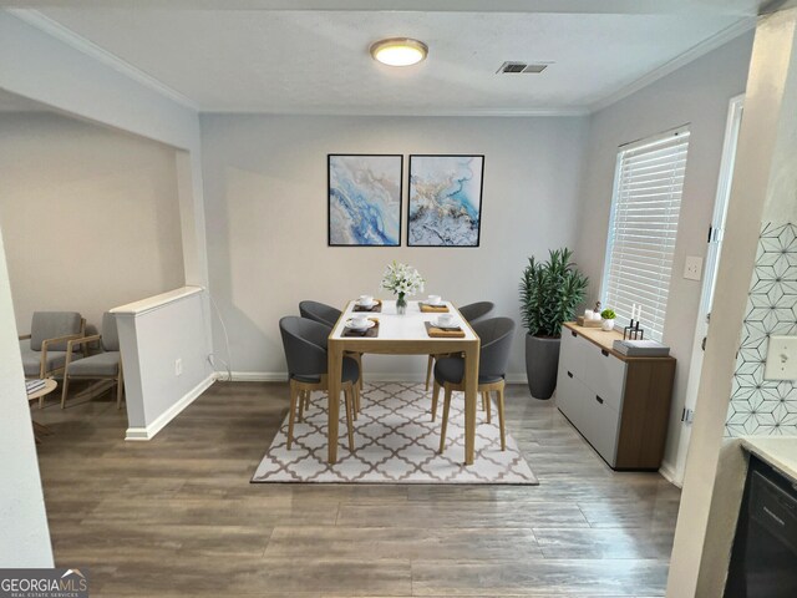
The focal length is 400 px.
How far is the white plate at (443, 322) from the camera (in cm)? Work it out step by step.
Edges: (431, 322), (459, 324)
Physical span ≈ 20.2 cm
Span in pixels = √((459 − 431)² + (324 − 322)²) = 28 px
Depth = focal length × physical span / span in pixels = 400 × 20.2 / 28 = 288.6 cm
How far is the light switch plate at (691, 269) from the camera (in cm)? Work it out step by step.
Edges: (693, 256), (693, 280)
Physical span ≈ 14.8 cm
Span in pixels = 280 − 256 = 24 px
Depth = focal length × physical span / span in pixels = 400 × 14.8 / 24 = 246.7 cm
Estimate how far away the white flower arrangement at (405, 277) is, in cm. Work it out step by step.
Edges: (381, 281), (425, 281)
Physical span ≈ 35.4 cm
Span in pixels = 425 − 381 = 44 px
Depth = focal length × physical span / span in pixels = 400 × 35.4 / 44 = 321.8 cm
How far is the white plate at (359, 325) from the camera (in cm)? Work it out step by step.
Edges: (346, 324), (376, 324)
Physical span ≈ 20.8 cm
Span in pixels = 376 − 346 = 30 px
Depth = focal length × physical span / span in pixels = 400 × 20.8 / 30 = 277.3 cm
